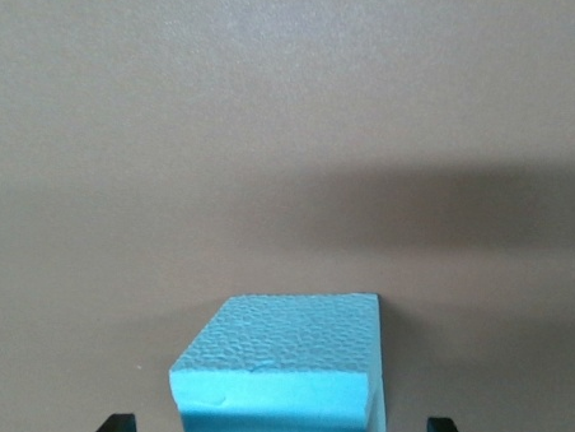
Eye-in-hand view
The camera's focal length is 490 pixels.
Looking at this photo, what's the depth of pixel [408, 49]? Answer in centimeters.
17.1
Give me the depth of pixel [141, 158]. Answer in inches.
7.9
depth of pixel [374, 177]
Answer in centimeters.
18.2
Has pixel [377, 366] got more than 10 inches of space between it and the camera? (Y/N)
N.
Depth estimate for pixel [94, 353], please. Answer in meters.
0.226
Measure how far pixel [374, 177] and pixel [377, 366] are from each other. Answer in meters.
0.068
